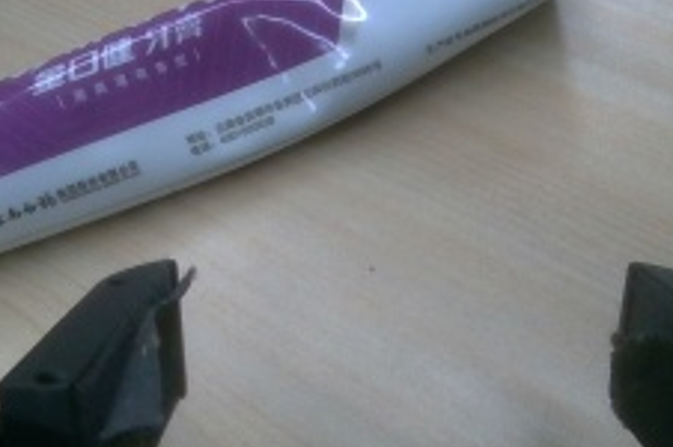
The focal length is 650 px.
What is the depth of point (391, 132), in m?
0.16
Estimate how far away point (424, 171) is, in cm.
15.4
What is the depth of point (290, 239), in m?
0.15
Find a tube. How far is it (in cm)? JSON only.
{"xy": [215, 84], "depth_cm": 13.9}
